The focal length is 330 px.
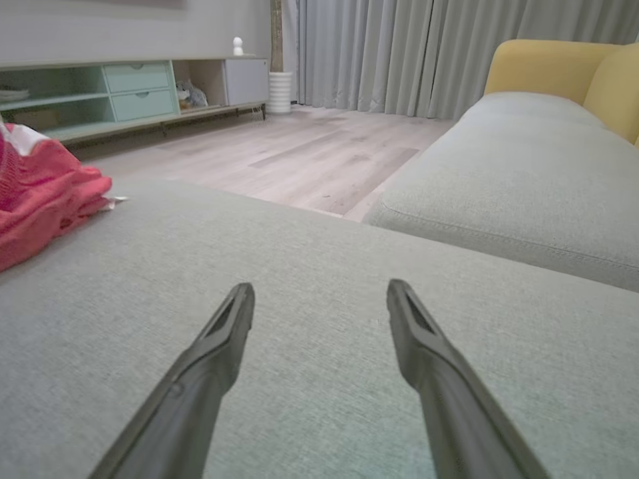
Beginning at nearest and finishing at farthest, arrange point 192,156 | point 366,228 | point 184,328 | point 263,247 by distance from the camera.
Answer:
point 184,328
point 263,247
point 366,228
point 192,156

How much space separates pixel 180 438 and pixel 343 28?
13.436 ft

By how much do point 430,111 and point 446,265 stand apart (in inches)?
140.03

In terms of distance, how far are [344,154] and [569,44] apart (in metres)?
1.595

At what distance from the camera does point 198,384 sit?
0.225 ft

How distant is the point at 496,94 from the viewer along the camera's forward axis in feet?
6.614

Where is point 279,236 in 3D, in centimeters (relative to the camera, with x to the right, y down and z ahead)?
(-3.9, -0.3, 32.4)

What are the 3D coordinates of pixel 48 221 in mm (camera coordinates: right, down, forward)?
(-246, -17, 292)

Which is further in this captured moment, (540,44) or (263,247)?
(540,44)

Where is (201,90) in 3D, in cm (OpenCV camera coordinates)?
(-94.2, -118.7, 268.9)

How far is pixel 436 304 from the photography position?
0.755 feet

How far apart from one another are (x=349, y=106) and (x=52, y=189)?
3.818 m

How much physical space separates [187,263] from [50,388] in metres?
0.127

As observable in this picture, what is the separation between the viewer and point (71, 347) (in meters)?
0.191

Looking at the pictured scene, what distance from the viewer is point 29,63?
59.36 inches

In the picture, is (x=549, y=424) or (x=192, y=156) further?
(x=192, y=156)

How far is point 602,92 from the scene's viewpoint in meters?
1.705

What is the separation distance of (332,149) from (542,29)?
7.174 ft

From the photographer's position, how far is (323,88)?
384.6 cm

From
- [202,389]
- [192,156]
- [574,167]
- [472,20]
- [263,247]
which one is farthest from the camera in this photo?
[472,20]

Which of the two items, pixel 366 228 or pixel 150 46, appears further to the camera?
pixel 150 46

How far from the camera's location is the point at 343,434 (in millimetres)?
145

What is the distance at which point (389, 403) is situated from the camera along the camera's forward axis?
15.9 cm
